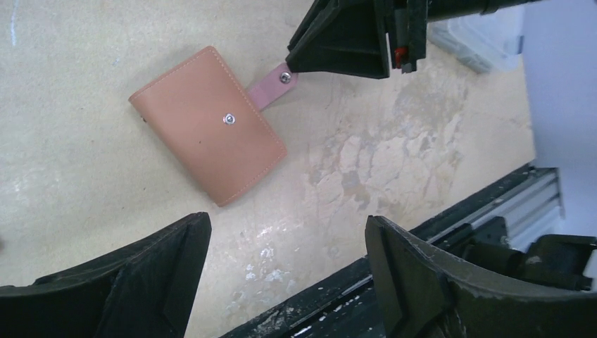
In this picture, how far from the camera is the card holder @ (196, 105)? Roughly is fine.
about 0.22 m
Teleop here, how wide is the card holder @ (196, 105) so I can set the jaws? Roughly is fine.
about 0.07 m
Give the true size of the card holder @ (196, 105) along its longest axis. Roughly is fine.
about 0.11 m
